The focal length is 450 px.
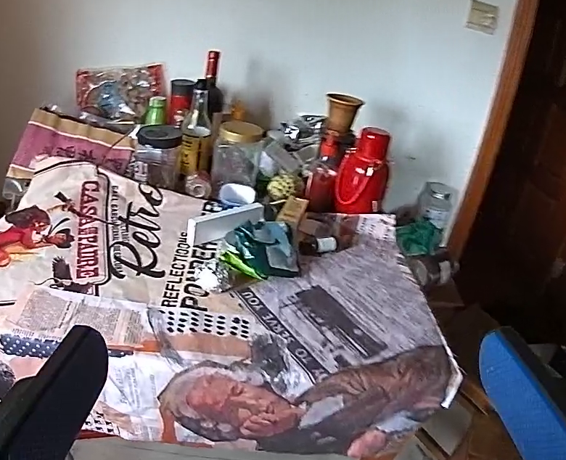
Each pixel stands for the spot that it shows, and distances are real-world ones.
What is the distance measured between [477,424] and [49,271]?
85.6 centimetres

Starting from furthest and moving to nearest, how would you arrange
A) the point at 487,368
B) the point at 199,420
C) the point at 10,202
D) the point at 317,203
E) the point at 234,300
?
the point at 317,203
the point at 10,202
the point at 234,300
the point at 199,420
the point at 487,368

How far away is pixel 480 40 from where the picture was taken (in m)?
1.032

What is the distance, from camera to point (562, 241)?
1.709 metres

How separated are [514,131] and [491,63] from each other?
1016mm

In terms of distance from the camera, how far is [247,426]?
1.942 ft

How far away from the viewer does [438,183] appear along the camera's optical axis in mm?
1237

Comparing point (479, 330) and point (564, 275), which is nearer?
point (479, 330)

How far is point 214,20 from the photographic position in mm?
988

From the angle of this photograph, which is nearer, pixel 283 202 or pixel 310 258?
pixel 310 258

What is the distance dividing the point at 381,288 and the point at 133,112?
2.412 ft

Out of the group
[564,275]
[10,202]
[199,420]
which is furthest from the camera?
[564,275]

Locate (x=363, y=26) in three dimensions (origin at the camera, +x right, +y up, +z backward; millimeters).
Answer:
(199, 500, -1013)

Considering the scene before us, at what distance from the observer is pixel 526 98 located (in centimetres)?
182.7

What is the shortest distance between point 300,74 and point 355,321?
2.213 feet

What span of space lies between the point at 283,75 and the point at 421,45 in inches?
14.48

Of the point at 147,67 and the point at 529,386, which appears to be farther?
the point at 147,67

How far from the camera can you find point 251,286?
2.244ft

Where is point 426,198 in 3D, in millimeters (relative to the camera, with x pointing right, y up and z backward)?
(402, 86, -1213)

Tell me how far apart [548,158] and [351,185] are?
1396 millimetres

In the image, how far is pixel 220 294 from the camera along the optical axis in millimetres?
658

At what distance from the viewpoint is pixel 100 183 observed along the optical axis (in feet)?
2.566

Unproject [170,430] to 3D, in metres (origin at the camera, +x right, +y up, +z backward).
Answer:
(-0.165, -0.295, -0.597)
